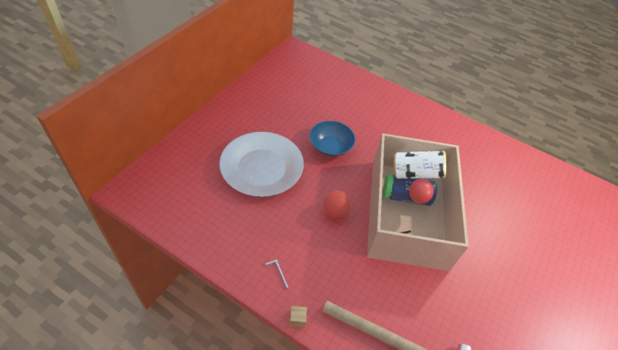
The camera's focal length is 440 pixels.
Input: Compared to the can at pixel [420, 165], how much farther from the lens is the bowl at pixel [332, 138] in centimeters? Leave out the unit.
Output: 21.8
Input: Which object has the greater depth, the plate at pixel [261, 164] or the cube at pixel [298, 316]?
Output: plate
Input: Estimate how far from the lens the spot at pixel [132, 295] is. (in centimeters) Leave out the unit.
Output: 167.2
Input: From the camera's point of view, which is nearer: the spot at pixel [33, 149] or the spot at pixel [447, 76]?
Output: spot at pixel [33, 149]
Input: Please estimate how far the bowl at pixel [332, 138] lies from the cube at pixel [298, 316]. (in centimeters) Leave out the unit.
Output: 54.9
